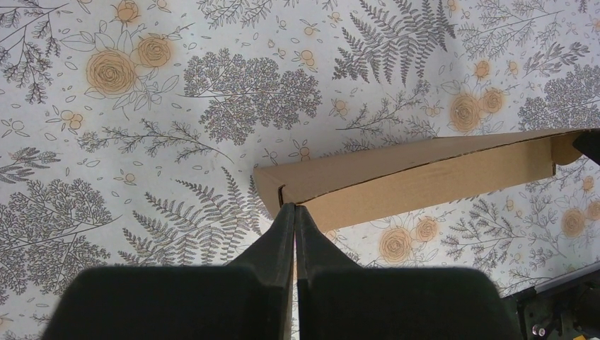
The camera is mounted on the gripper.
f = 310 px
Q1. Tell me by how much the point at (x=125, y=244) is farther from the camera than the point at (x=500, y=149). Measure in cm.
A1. 8.1

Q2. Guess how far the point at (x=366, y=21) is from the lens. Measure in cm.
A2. 31.7

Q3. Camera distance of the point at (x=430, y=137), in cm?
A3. 34.1

